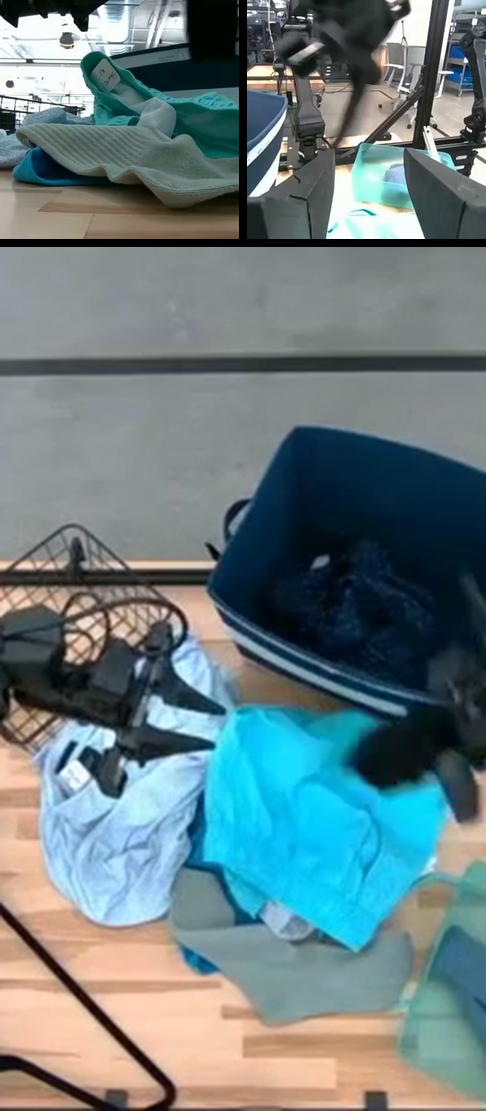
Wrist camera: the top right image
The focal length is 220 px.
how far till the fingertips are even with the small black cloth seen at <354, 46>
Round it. roughly 0.19 m
